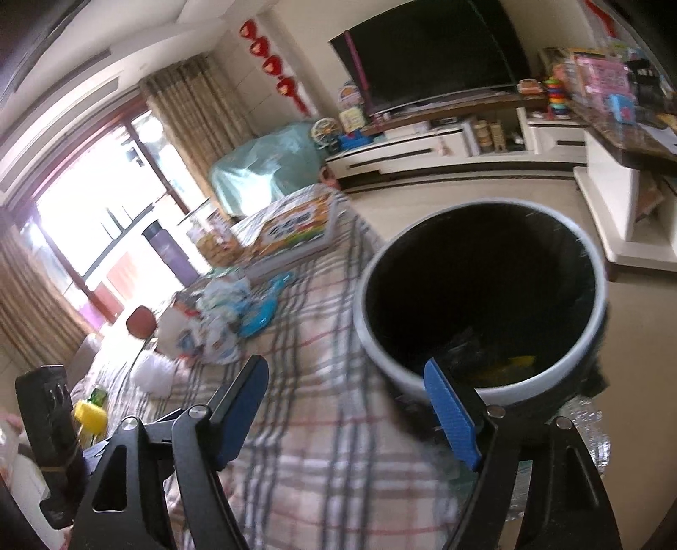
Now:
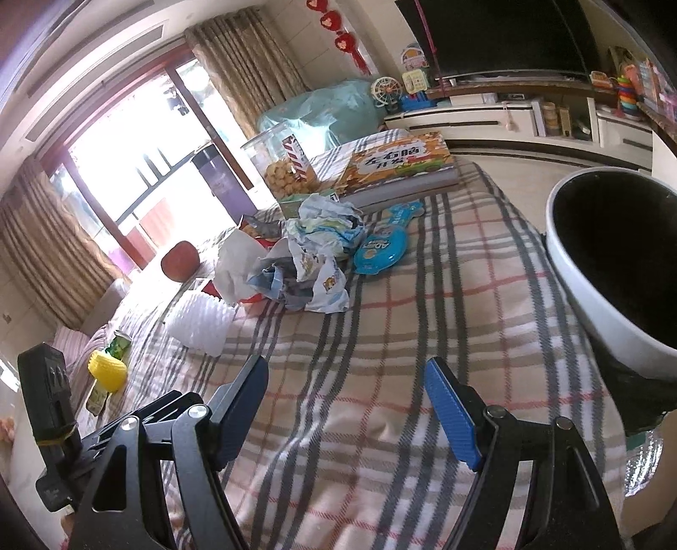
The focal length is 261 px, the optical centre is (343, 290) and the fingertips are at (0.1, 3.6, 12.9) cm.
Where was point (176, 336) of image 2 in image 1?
[140, 385]
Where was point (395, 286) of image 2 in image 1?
[262, 342]
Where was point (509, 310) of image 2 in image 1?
[320, 357]
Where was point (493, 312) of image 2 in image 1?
[312, 358]
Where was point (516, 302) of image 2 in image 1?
[325, 351]
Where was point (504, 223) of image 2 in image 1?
[343, 284]
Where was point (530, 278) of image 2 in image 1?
[336, 332]
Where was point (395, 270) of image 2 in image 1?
[265, 330]
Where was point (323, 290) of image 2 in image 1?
[212, 350]
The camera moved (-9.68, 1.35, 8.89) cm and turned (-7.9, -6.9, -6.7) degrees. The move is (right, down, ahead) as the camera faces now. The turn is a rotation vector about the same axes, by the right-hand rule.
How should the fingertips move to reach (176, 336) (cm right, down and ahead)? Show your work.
In image 1: (140, 385)
Lens distortion: too large to triangulate
Depth by eye ~ 22.5 cm
Right of the camera ~ -17.1 cm
Down from the camera ~ 4.8 cm
From the fingertips = (right, down, depth) - fingertips = (-17.1, 4.8, 22.5) - (0.1, 3.6, 12.9) = (-17.2, 1.2, 9.6) cm
If I closed now, would that point be between the fingertips? no
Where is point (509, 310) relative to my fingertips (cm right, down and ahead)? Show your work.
In image 1: (320, 357)
Lens distortion: too large to triangulate
Depth by eye ~ 13.3 cm
Right of the camera ~ 9.9 cm
Down from the camera ~ 1.2 cm
From the fingertips = (right, down, depth) - fingertips = (9.9, 1.2, 13.3) - (0.1, 3.6, 12.9) = (9.8, -2.4, 0.4) cm
If I closed now, would that point be between the fingertips? no
